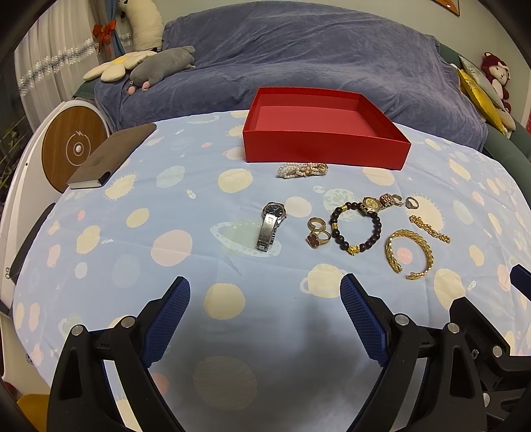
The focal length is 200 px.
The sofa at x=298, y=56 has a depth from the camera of 84.5 cm.
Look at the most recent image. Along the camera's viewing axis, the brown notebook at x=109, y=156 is 31.4 cm out.
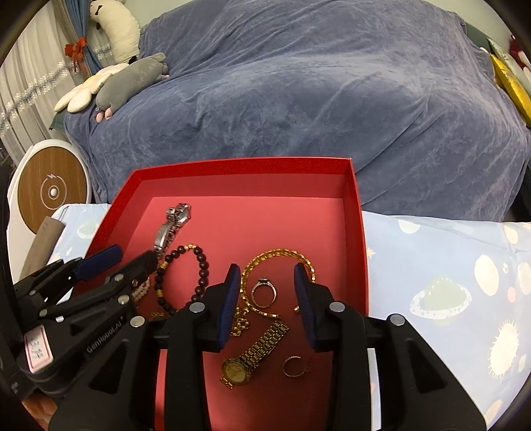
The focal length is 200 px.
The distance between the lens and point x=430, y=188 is 48.2 cm.
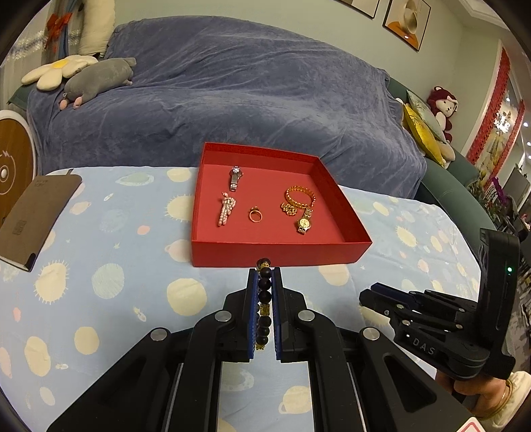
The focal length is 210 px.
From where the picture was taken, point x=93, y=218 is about 23.8 cm away.
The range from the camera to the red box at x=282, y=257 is 24.9 cm.
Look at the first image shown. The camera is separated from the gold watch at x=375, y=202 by 21.0 cm.
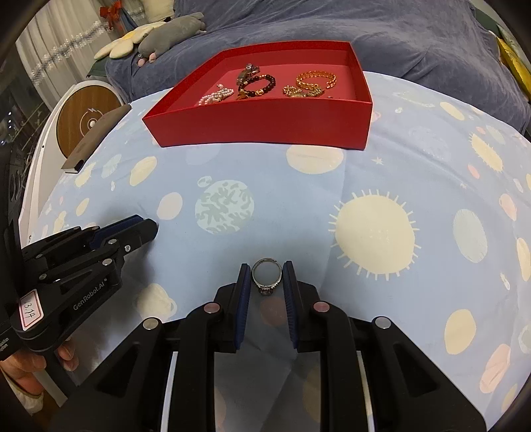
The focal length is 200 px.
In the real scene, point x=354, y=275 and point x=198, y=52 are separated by 95.2 cm, point to point.
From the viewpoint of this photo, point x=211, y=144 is 20.7 cm away.
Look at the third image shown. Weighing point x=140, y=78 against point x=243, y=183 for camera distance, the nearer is point x=243, y=183.
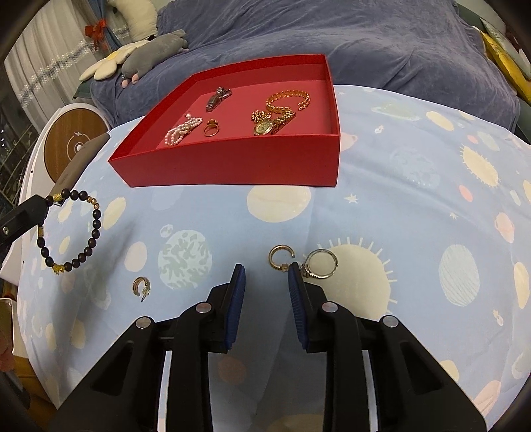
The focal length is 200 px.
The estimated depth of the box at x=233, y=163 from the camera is 15.3 cm.
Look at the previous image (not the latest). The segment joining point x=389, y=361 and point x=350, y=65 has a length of 35.9 cm.
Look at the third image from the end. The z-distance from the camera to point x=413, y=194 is 106.1 cm.
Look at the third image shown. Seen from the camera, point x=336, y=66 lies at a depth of 108.7 cm.
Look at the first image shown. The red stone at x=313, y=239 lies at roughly 18.8 cm from the camera.
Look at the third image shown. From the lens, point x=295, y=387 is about 15.6 cm away.
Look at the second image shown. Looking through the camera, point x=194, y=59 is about 75.5 cm away.
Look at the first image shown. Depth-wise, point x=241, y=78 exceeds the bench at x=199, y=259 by 52.7 cm.
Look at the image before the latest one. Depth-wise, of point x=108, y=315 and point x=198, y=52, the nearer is point x=108, y=315.
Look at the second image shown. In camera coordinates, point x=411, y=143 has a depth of 45.0 cm.
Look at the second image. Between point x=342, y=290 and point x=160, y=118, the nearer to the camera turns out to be point x=342, y=290.
